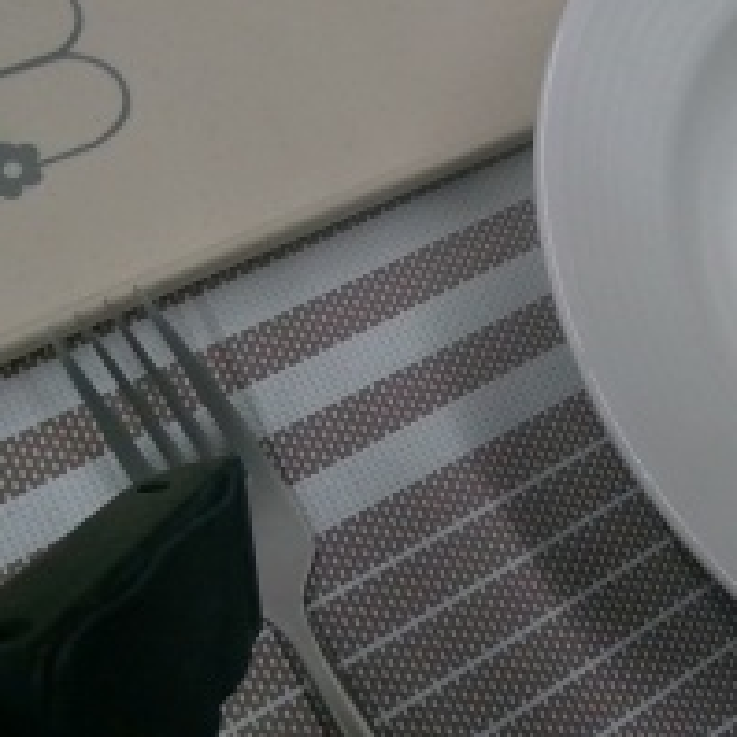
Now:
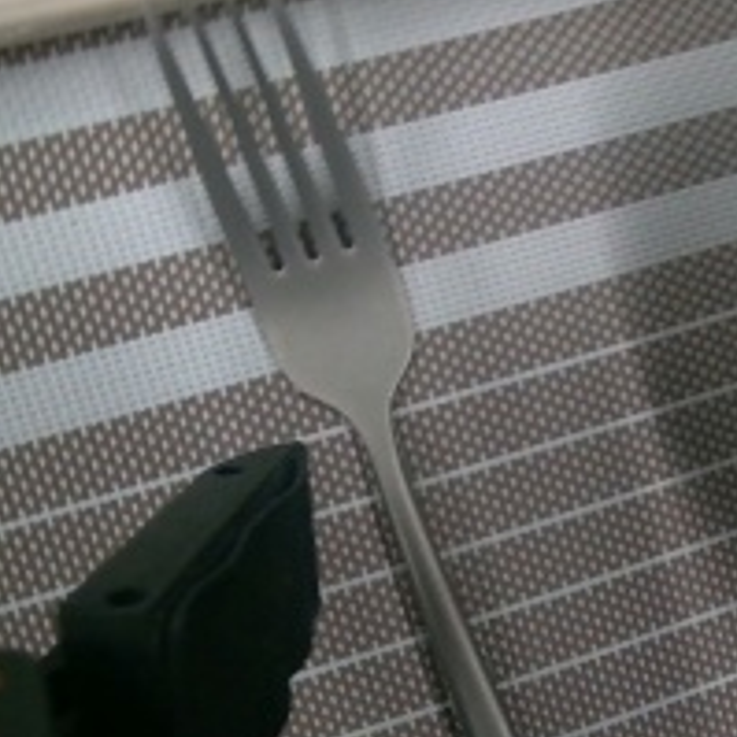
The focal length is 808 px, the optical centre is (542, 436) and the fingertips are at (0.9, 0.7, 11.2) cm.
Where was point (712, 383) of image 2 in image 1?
[573, 517]
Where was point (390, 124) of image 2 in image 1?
[262, 377]
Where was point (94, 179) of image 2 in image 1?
[24, 475]
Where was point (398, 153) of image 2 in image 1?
[272, 398]
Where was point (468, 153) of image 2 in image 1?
[330, 385]
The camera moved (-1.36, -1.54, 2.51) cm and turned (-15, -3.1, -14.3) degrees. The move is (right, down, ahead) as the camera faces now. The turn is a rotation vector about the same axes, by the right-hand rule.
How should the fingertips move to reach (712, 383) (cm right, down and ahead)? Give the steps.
Same point in image 1: (573, 517)
Lens distortion: small
Corrected for the turn = (573, 517) rotated by (15, 3.1, 14.3) degrees = (622, 317)
Shift in x = 622 - 712 = -90 px
Pixels from centre = 622 - 542 = 80 px
Depth = (focal length * move right - pixels from centre * move ahead) / shift = (808 * (-1.36) - 80 * 2.51) / (-90) = (-1098.88 - 200.8) / (-90) = -1299.68 / (-90) = 14.4 cm
Right of the camera = (x - centre x) * depth / focal length = (712 - 542) * 14.4 / 808 = 3.0 cm
Down from the camera = (y - centre y) * depth / focal length = (383 - 436) * 14.4 / 808 = -0.9 cm
From the fingertips = (right, down, depth) - fingertips = (3.0, -0.9, 14.4) - (0.9, 0.7, 11.2) = (2.1, -1.6, 3.2) cm
Between the fingers? no
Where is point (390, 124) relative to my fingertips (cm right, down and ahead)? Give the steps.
Same point in image 1: (262, 377)
Lens distortion: small
Corrected for the turn = (262, 377) rotated by (15, 3.1, 14.3) degrees = (345, 93)
Shift in x = 345 - 390 = -45 px
Pixels from centre = 345 - 542 = -197 px
Depth = (focal length * move right - pixels from centre * move ahead) / shift = (808 * (-1.36) - (-197) * 2.51) / (-45) = (-1098.88 - (-494.47)) / (-45) = -604.41 / (-45) = 13.4 cm
Right of the camera = (x - centre x) * depth / focal length = (390 - 542) * 13.4 / 808 = -2.5 cm
Down from the camera = (y - centre y) * depth / focal length = (124 - 436) * 13.4 / 808 = -5.2 cm
From the fingertips = (right, down, depth) - fingertips = (-2.5, -5.2, 13.4) - (0.9, 0.7, 11.2) = (-3.4, -5.9, 2.2) cm
Between the fingers? no
